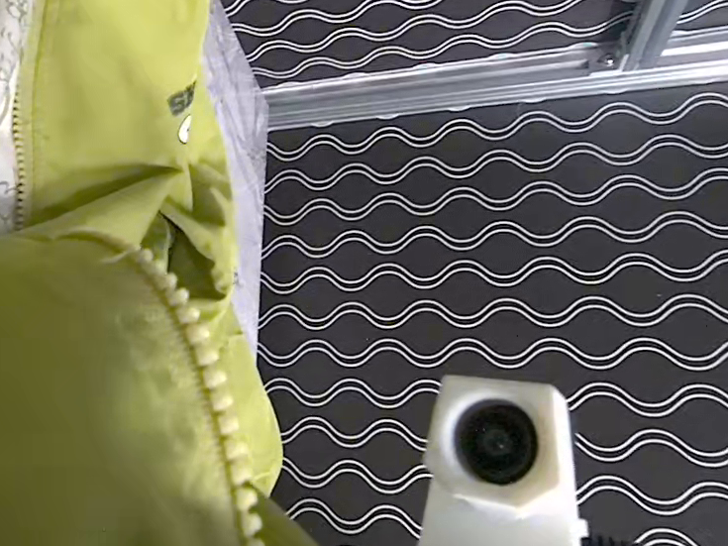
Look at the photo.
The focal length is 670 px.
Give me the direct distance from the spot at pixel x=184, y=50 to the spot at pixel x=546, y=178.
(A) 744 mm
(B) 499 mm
B
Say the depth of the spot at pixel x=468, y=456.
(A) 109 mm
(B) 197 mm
B
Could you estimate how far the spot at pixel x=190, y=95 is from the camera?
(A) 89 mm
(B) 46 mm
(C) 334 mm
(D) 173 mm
C
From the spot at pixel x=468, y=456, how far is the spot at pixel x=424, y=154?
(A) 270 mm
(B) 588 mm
B
